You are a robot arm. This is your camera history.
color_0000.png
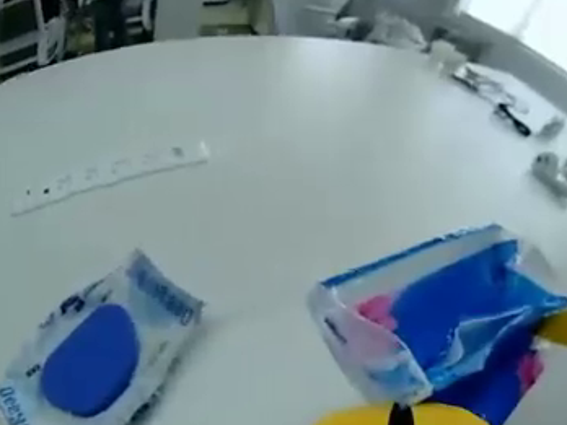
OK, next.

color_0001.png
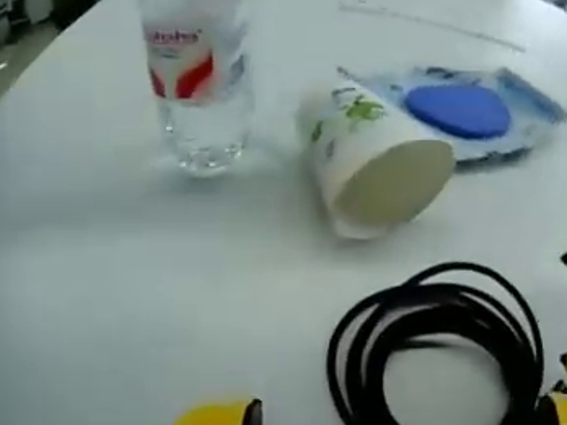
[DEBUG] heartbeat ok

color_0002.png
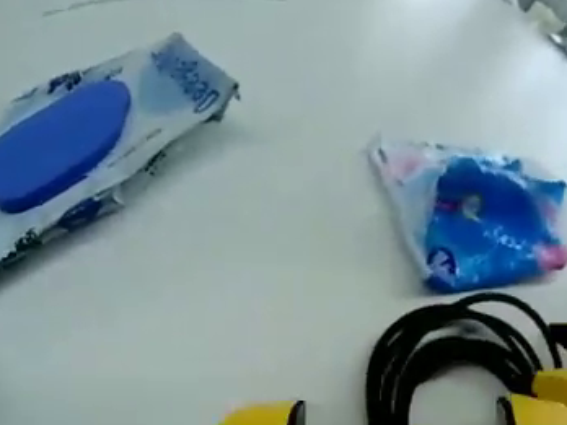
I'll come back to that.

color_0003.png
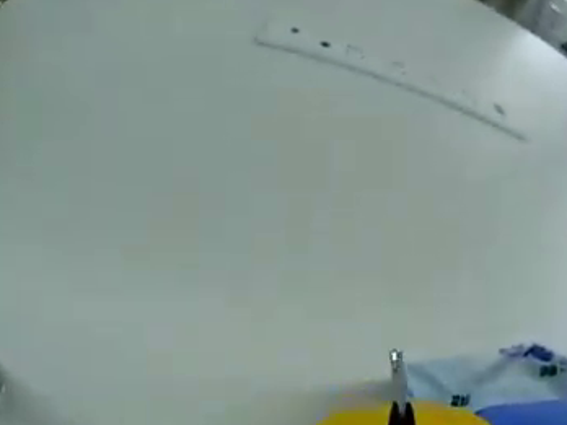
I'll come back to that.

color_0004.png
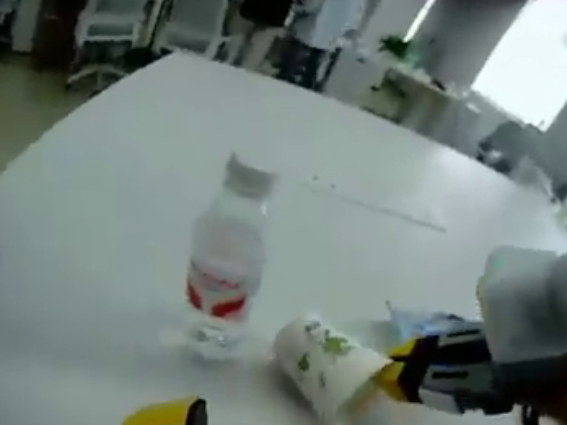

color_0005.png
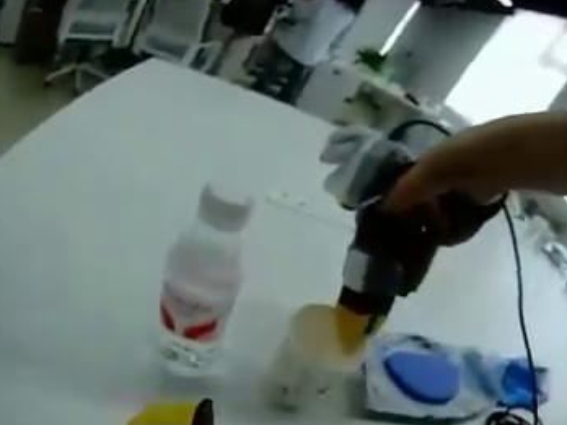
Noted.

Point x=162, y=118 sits 653mm from the camera.
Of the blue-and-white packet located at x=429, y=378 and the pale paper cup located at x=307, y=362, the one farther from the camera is the blue-and-white packet.
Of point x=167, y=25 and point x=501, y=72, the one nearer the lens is point x=167, y=25.
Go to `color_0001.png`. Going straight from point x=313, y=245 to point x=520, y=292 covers 131mm.
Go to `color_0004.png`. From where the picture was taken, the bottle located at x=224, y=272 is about 211mm away.
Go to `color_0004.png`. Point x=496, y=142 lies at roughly 2346mm from the camera.
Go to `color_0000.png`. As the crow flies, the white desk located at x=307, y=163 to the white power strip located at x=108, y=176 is 276mm.
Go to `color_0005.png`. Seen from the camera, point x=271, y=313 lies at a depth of 371mm.
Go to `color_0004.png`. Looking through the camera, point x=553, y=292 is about 119mm away.
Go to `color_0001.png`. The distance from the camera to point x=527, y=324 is 157mm.
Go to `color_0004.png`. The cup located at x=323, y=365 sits 239mm from the camera.
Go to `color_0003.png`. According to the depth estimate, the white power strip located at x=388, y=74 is 290mm from the camera.
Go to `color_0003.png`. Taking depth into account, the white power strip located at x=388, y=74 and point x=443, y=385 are 265mm apart.
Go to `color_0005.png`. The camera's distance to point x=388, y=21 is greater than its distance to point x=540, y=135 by 4733mm.
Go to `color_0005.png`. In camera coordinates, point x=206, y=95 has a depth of 853mm.
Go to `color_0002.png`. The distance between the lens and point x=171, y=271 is 147mm.
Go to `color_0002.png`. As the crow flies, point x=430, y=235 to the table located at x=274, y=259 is 81mm.
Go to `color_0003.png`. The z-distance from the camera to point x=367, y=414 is 89mm.
